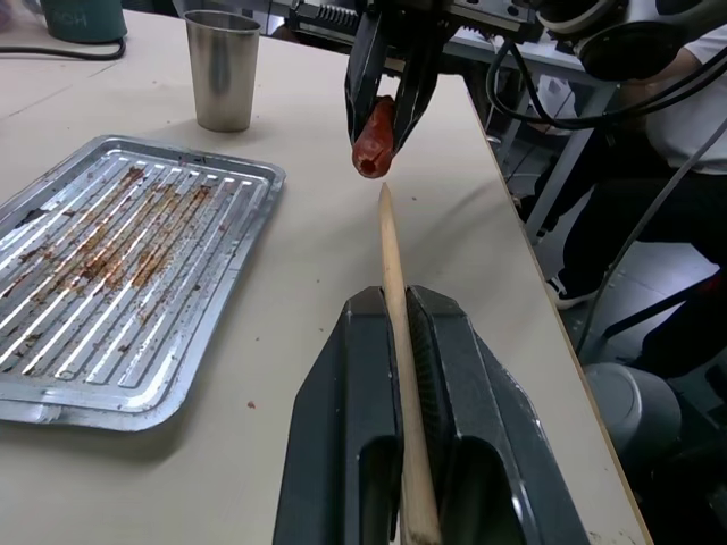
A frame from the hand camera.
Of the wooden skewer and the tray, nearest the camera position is the wooden skewer.
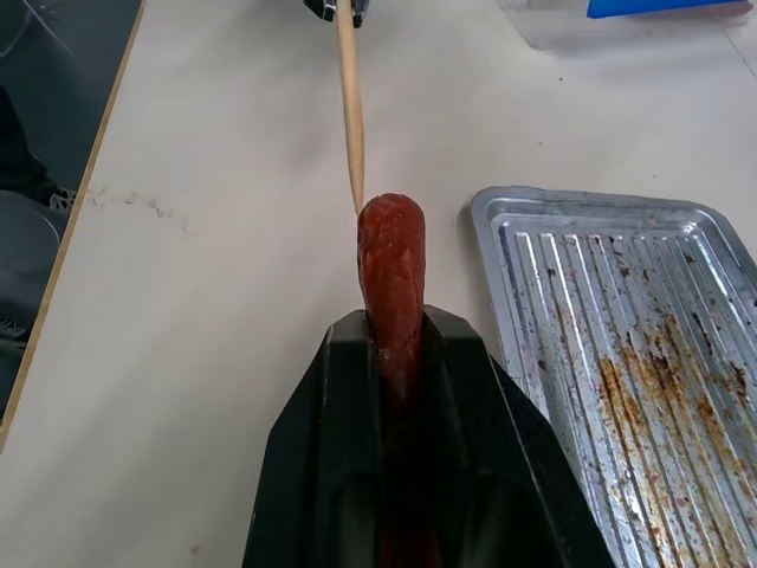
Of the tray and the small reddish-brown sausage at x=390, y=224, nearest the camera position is the small reddish-brown sausage.
